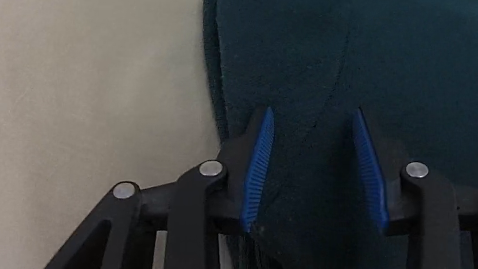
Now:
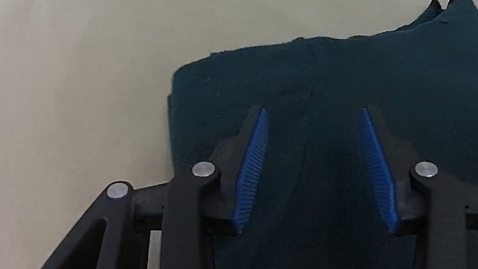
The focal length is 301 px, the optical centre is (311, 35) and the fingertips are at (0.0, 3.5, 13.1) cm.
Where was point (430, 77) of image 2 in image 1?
[441, 5]
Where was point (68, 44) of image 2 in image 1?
out of view
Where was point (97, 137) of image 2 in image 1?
[125, 40]
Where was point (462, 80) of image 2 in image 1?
[468, 13]
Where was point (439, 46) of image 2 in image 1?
out of view
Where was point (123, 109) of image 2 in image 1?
[154, 13]
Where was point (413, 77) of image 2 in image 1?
[427, 2]
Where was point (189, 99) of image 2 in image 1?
out of view
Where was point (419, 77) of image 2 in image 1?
[432, 3]
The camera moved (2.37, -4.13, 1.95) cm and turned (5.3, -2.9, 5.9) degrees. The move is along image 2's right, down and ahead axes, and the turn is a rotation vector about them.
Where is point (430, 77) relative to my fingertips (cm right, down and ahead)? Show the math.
Match in image 1: (441, 5)
Lens distortion: too large to triangulate
Estimated depth ≈ 19.0 cm
Right of the camera ≈ 8.0 cm
Down from the camera ≈ 2.8 cm
From the fingertips = (right, down, depth) - fingertips = (8.0, 2.8, 19.0) - (0.0, 3.5, 13.1) = (8.0, -0.7, 5.9) cm
Is that point where the fingertips would close? no
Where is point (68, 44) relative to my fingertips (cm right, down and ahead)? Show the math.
Match in image 1: out of view, so can't triangulate
Estimated depth ≈ 17.9 cm
Right of the camera ≈ -19.0 cm
Down from the camera ≈ 0.7 cm
From the fingertips = (right, down, depth) - fingertips = (-19.0, 0.7, 17.9) - (0.0, 3.5, 13.1) = (-19.0, -2.8, 4.8) cm
Is that point where the fingertips would close? no
